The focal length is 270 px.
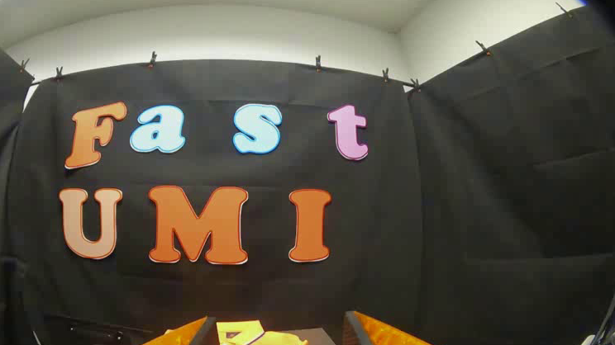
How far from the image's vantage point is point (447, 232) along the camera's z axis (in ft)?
3.765

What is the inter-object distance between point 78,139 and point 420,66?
88.61 inches

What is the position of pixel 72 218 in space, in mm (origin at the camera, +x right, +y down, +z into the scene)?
(-967, 175, 794)

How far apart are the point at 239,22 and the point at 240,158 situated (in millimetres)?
1269

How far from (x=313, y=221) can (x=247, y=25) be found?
5.107 feet

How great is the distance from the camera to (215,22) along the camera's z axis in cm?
152.6

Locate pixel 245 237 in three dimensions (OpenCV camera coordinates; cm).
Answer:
(-24.0, 28.4, 99.6)

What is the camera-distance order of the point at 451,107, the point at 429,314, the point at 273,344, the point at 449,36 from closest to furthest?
the point at 273,344 < the point at 429,314 < the point at 451,107 < the point at 449,36

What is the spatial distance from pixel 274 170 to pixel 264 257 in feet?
1.355

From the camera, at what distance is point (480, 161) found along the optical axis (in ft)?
3.481

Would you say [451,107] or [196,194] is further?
[451,107]

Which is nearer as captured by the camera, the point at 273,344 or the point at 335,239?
the point at 273,344

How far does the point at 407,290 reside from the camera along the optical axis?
1.153 meters

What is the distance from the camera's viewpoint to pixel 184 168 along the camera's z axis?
39.88 inches

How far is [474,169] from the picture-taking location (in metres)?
1.081

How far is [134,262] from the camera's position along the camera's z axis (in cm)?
82.7

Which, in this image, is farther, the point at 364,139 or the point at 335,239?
the point at 364,139

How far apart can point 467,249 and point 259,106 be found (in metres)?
1.208

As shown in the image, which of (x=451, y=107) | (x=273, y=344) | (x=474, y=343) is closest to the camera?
(x=273, y=344)

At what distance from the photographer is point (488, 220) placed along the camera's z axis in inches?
38.22

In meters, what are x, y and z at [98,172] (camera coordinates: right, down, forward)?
(-0.865, -0.034, 0.894)

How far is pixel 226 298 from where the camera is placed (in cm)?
90.1

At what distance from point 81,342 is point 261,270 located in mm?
741
